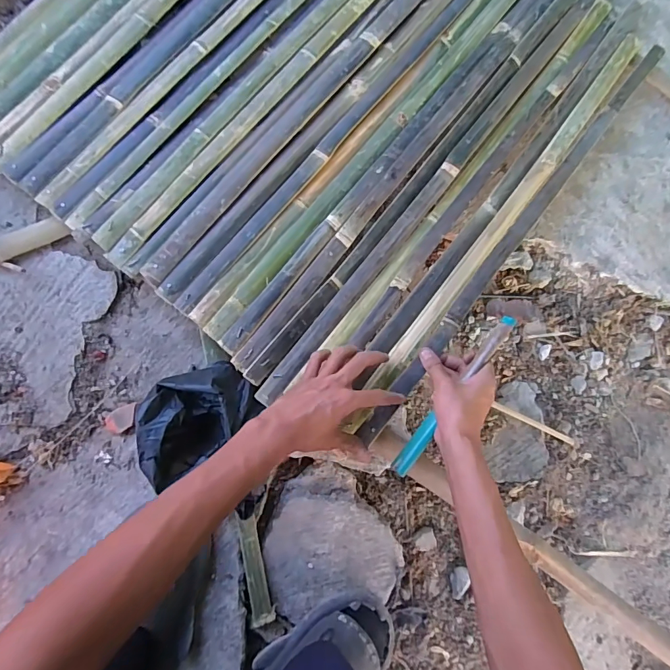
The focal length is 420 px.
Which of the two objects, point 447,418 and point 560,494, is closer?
point 447,418

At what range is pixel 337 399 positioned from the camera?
1.584 ft

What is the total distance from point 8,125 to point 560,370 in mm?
942

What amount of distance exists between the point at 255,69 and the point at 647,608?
107.5 centimetres

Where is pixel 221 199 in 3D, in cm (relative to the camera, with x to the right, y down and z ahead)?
(-16.5, -19.7, 60.5)

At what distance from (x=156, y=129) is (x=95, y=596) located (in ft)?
1.977

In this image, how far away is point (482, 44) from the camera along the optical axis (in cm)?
70.0

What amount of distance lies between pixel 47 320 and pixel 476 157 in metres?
0.701

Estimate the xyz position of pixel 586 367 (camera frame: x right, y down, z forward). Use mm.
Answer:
(426, 55, 704)

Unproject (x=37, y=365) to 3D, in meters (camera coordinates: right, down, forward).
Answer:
(-0.435, 0.045, 0.609)

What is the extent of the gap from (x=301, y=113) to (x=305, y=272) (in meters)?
0.251

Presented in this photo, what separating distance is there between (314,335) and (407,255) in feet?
0.596

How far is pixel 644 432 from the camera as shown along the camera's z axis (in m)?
0.713

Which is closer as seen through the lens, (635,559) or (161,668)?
(161,668)

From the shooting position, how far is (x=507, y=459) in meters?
0.669

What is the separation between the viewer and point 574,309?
716mm

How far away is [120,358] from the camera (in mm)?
627

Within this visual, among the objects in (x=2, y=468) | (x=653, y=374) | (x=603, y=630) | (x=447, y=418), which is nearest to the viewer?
(x=447, y=418)

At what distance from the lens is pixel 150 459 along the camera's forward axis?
51.9 cm

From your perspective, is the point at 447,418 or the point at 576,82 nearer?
the point at 447,418

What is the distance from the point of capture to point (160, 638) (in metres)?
0.506

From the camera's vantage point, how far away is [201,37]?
64.8 cm

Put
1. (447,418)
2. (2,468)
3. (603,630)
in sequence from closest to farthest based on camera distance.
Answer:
(447,418)
(2,468)
(603,630)
